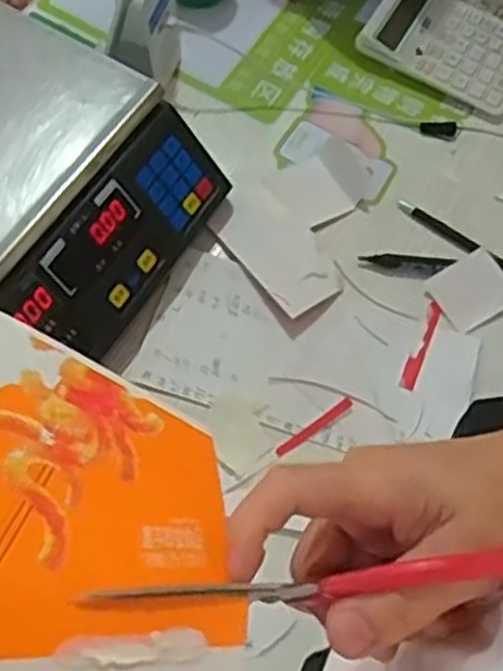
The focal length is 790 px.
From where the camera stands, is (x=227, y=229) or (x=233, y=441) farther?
(x=227, y=229)

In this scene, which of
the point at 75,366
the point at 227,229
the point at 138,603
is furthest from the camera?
the point at 227,229

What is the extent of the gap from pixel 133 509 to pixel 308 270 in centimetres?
41.8

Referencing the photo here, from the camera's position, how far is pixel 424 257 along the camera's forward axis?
2.266ft

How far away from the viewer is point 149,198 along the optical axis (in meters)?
0.623

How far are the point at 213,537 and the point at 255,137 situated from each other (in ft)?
1.696

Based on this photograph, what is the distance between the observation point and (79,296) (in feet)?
1.940

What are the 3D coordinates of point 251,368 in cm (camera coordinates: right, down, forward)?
(0.0, 2.6, 64.8)

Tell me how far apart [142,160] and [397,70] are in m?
0.307

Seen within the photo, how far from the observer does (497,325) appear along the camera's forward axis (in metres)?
0.680

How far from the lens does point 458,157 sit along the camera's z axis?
746 mm

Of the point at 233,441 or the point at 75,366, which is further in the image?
the point at 233,441

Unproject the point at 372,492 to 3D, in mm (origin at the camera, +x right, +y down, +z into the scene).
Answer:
(42, 54, 286)

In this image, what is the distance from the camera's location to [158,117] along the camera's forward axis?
62.4 cm

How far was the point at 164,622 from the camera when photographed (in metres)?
0.266

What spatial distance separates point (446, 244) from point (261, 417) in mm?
231

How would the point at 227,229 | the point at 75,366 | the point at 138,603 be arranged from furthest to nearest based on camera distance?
the point at 227,229
the point at 75,366
the point at 138,603

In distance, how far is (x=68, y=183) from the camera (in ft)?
1.894

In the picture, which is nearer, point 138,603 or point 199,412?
point 138,603

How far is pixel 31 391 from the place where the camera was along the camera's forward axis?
28.7 cm

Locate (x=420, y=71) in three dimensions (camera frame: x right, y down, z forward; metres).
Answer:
(0.170, -0.265, 0.769)

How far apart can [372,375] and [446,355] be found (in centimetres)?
6.5

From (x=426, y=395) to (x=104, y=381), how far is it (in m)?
0.399
